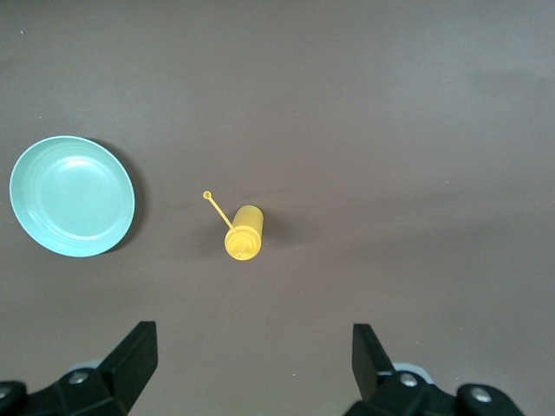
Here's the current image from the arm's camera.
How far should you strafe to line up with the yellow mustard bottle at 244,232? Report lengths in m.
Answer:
0.03 m left or so.
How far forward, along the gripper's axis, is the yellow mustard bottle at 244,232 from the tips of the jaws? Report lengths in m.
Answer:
0.27 m or so.
